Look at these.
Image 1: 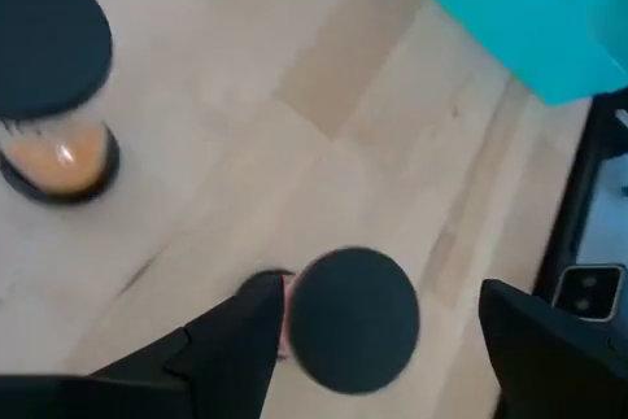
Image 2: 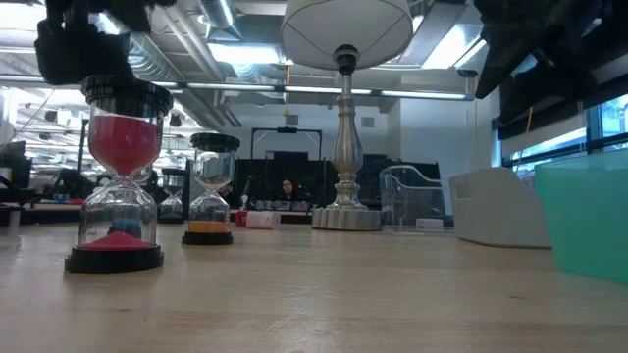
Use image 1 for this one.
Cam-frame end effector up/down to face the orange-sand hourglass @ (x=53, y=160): up
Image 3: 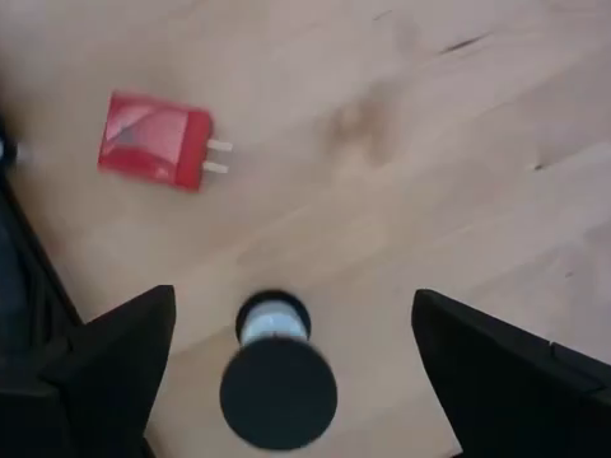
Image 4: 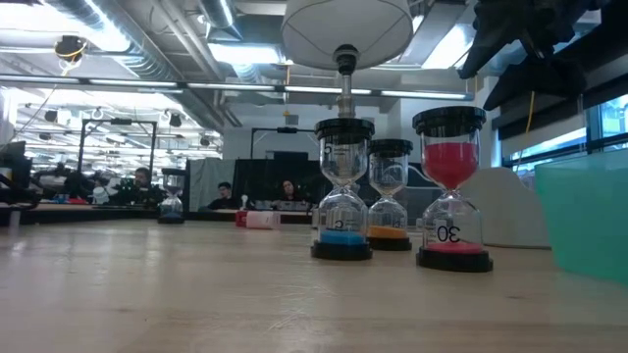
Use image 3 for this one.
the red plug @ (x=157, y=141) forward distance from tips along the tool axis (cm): 13.8
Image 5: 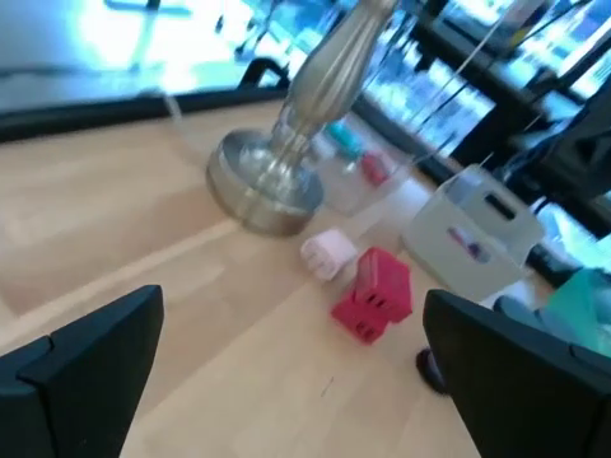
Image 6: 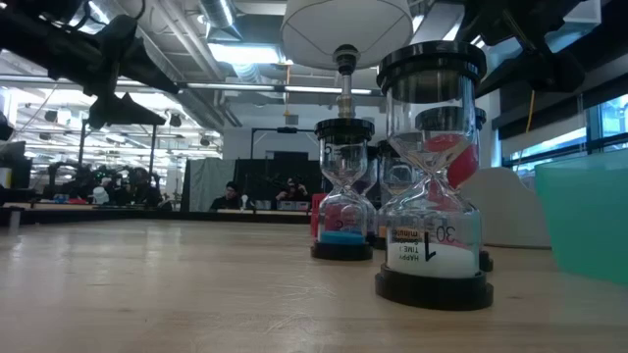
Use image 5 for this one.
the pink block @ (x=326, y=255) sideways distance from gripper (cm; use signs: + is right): +5.9
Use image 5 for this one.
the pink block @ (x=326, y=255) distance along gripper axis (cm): 27.1
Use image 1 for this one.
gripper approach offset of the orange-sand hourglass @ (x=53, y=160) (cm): 6.7
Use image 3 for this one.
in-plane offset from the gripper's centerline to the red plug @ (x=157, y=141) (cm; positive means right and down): -6.4, -2.5
